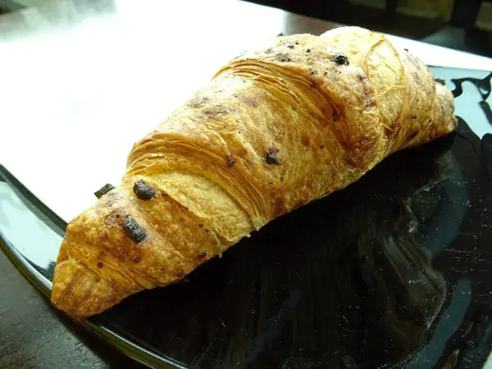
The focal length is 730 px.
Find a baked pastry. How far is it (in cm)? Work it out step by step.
Location: (248, 158)
Edge pixels: (52, 293), (412, 56)
Apparent size = √((412 − 52)² + (293 − 56)²) = 431 px
Actual size ≈ 14.5 cm
Distance from the camera = focal length × actual size ÷ apparent size = 730 × 14.5 ÷ 431 = 24.6 cm
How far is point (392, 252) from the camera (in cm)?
26.1
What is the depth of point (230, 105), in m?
0.243
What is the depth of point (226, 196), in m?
0.241
